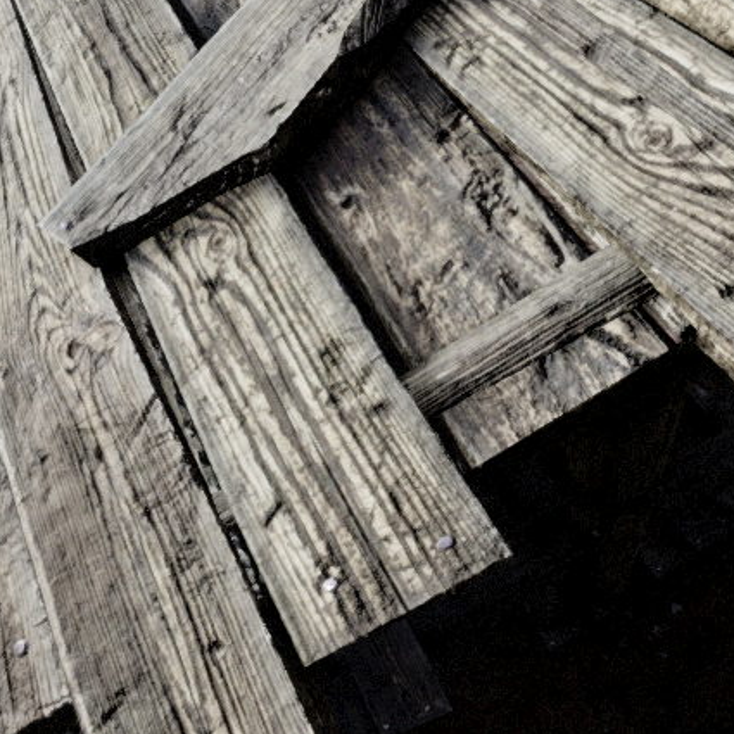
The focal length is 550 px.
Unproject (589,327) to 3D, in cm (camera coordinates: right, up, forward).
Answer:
(47, 8, 122)

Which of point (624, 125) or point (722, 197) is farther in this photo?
point (624, 125)

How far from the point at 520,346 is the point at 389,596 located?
1.95ft

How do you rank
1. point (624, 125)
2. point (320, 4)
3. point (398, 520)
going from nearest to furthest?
point (398, 520), point (624, 125), point (320, 4)

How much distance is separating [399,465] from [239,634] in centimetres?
49

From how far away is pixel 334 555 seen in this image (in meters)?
1.15

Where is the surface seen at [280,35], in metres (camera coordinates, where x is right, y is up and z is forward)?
(-0.25, 0.93, 1.57)

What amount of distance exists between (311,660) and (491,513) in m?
5.15

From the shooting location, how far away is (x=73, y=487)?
1.33 m

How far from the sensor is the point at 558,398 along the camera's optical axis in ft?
3.90

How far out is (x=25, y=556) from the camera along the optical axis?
132 cm

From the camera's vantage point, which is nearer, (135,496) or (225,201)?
(135,496)

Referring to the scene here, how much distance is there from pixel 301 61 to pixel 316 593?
135cm

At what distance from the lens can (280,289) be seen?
4.44 ft

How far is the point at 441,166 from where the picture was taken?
1.44 metres

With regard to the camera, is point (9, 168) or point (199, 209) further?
point (9, 168)

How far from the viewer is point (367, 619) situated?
1.11 metres

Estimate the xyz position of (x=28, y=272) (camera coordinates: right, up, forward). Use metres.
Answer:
(-1.02, 0.28, 1.59)

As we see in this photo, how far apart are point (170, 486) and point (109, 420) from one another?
258 millimetres

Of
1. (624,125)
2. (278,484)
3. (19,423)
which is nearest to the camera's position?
(278,484)

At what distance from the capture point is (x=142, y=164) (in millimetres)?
1540

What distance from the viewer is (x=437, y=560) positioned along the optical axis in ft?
3.63

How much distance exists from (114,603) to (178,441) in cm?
39
